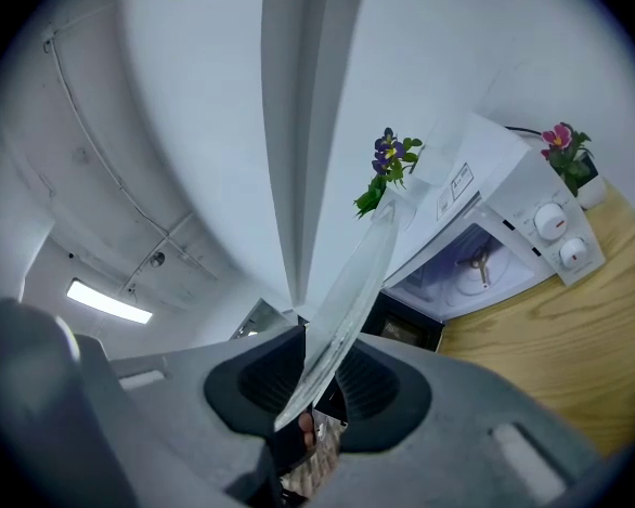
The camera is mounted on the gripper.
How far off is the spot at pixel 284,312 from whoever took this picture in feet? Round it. 10 feet
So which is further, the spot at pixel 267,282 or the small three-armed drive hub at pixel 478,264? the spot at pixel 267,282
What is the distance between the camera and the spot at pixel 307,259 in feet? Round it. 4 feet
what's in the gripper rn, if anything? It's holding a thin, clear, plate-like piece, seen nearly edge-on.
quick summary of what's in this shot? A gripper holds a clear, plate-like piece in front of an open white microwave on a wooden surface, with flowers nearby and a lit ceiling light off to the left.
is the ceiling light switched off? No, it's lit.
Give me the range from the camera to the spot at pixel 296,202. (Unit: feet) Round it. 3 feet
